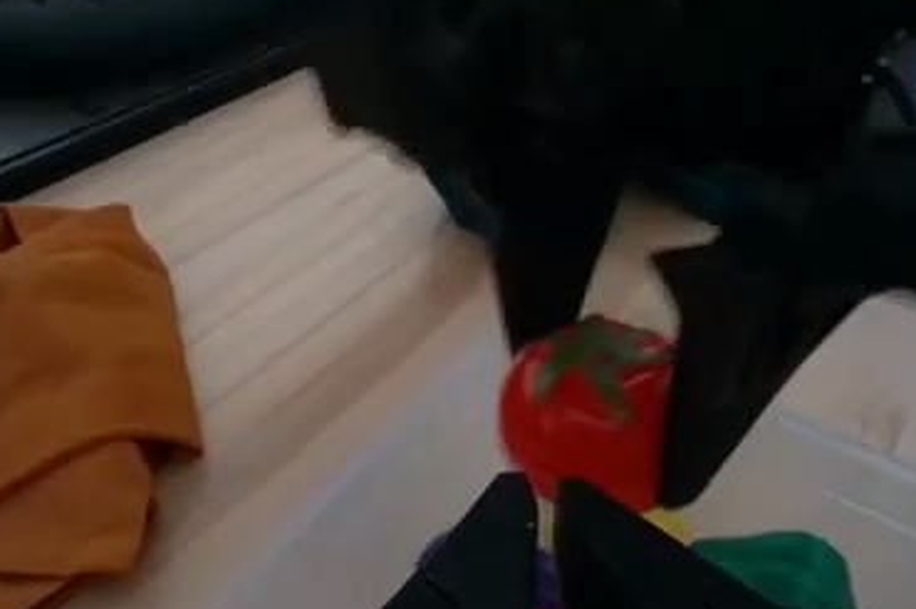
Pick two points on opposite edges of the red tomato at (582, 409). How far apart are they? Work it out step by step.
True size: about 4.3 cm
Opposite edges: (500, 399), (662, 419)
Apparent size = sqrt((662 - 500)^2 + (419 - 399)^2) = 163 px
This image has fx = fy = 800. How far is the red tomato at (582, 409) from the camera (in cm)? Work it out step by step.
Distance from the camera = focal length * true size / apparent size = 800 * 4.3 / 163 = 21.1 cm
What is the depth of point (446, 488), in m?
0.320
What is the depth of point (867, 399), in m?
0.363
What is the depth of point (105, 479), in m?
0.291
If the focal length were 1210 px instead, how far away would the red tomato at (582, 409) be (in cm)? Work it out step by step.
Distance from the camera = focal length * true size / apparent size = 1210 * 4.3 / 163 = 31.9 cm
